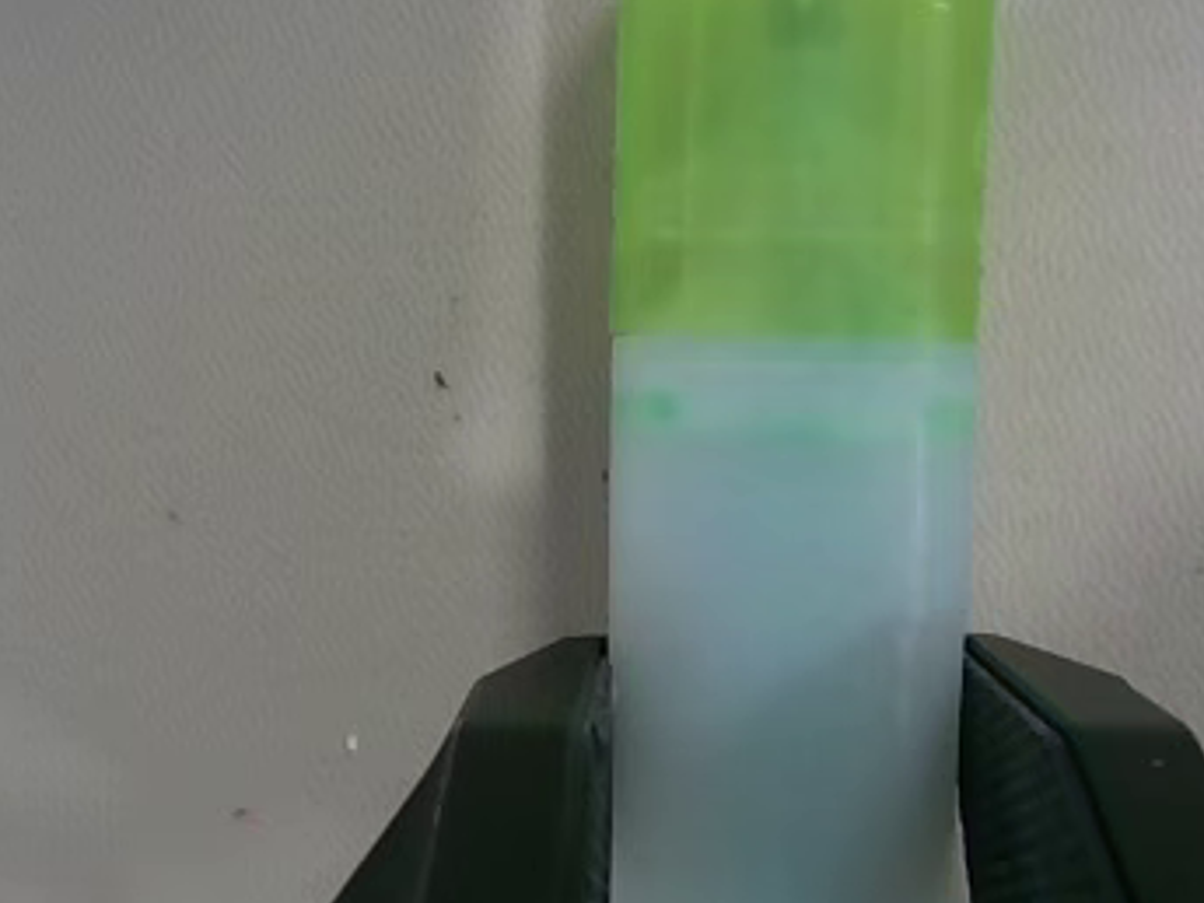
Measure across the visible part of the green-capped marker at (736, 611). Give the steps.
Actual span ≈ 2.5 cm
Opposite edges: (609, 607), (963, 620)
Span in pixels = sqrt((963 - 609)^2 + (620 - 607)^2) = 354 px
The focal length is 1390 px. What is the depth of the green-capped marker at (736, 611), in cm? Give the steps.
Depth = focal length * actual span / span in pixels = 1390 * 2.5 / 354 = 9.8 cm
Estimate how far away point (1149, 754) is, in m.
0.08
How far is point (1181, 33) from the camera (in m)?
0.10
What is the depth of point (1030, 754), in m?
0.08
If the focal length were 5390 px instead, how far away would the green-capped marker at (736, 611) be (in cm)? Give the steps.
Depth = focal length * actual span / span in pixels = 5390 * 2.5 / 354 = 38.1 cm
